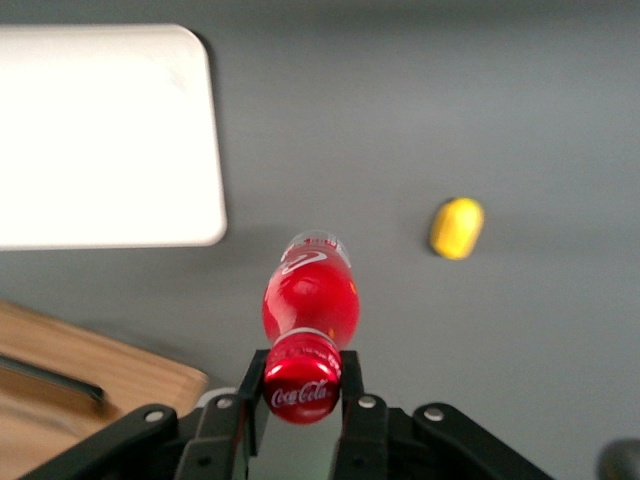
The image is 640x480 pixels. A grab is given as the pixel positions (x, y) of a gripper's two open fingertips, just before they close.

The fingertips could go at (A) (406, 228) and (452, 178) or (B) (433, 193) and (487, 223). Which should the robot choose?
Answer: B

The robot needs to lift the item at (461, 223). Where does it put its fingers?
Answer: [[434, 252], [471, 195]]

